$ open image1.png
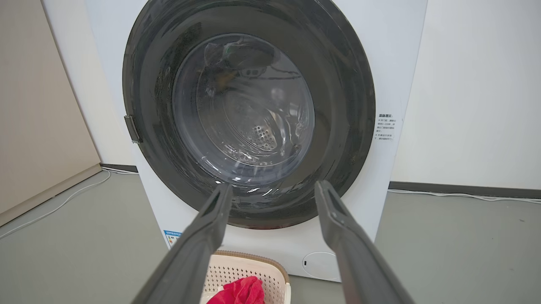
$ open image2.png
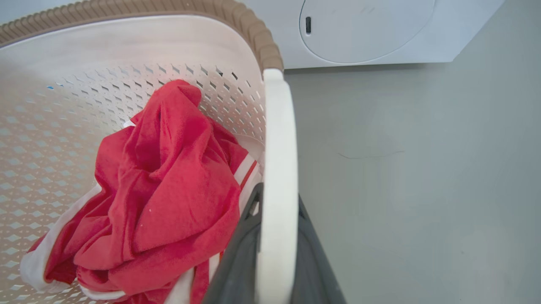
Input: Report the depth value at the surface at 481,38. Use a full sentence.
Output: The camera sees the surface at 481,38 at a depth of 21.3 centimeters.
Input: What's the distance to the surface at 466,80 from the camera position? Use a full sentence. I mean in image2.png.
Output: The distance from the camera to the surface at 466,80 is 20.7 centimeters.
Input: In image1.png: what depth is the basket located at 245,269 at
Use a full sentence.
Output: Seen from the camera, the basket located at 245,269 lies at a depth of 51.1 centimeters.
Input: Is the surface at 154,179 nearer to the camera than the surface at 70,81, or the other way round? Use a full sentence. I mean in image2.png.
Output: Looking at the surface at 70,81 and the surface at 154,179, the camera sits closer to the surface at 154,179.
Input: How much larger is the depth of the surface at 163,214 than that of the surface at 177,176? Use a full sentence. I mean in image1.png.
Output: From the viewpoint, the surface at 163,214 is farther than the surface at 177,176 by approximately 8.1 centimeters.
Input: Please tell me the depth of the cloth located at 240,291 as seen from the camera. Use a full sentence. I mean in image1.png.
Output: The range from the camera to the cloth located at 240,291 is 48.6 centimeters.
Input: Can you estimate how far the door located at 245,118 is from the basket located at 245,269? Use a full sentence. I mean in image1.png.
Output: As the crow flies, the basket located at 245,269 to the door located at 245,118 is 36.7 centimeters.
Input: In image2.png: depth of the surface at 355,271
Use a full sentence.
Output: The distance from the camera to the surface at 355,271 comes out to 19.3 centimeters.
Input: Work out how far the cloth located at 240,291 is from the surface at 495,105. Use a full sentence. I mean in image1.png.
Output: The distance from the cloth located at 240,291 to the surface at 495,105 is 113.0 centimeters.
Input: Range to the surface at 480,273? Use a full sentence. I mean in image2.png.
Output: Looking through the camera, the surface at 480,273 is about 17.2 centimeters away.
